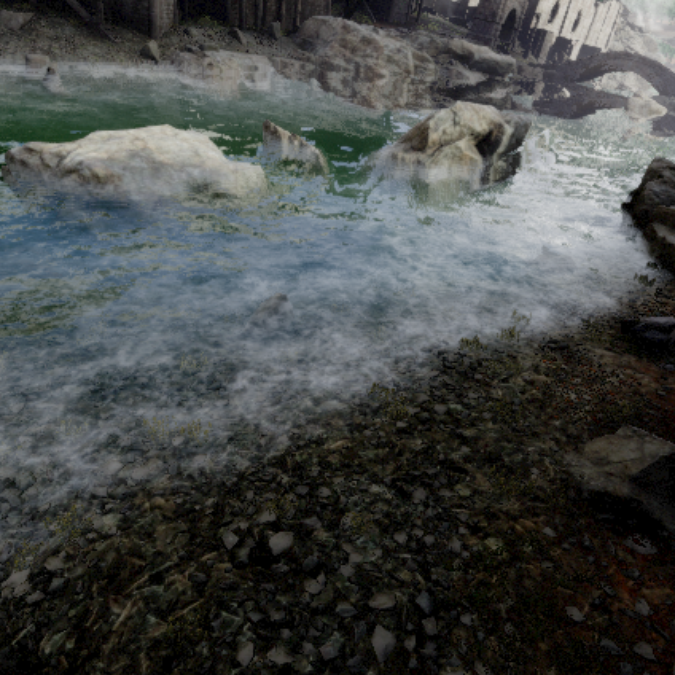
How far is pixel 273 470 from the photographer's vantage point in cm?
627

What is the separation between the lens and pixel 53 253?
11.7 m

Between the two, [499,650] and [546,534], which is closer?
[499,650]

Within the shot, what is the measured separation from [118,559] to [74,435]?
2299mm

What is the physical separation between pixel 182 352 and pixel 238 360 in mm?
1014

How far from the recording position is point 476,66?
1652 inches

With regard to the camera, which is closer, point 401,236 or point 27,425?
point 27,425

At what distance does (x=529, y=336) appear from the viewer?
957 centimetres

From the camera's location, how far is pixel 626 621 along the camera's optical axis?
14.5ft

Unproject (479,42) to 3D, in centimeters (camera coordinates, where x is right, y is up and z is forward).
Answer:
(1565, 3245, 5295)

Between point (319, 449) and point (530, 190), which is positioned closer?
point (319, 449)

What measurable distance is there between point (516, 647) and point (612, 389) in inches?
192

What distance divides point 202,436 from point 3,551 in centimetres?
232

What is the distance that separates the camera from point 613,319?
10438 mm

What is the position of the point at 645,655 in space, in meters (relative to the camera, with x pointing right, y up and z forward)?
(2.46, -2.51, 4.13)

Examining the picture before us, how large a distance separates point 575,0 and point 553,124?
43.7 metres

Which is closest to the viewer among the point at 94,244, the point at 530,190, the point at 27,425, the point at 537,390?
the point at 27,425

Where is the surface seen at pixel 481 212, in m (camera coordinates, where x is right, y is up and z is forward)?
(5.40, 4.70, 18.47)

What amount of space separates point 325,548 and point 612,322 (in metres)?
8.06

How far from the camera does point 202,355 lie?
879cm

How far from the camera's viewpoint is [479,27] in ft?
176

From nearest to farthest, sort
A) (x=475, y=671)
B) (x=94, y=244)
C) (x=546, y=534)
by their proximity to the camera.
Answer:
(x=475, y=671) < (x=546, y=534) < (x=94, y=244)

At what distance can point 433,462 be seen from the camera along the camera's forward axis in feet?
20.9
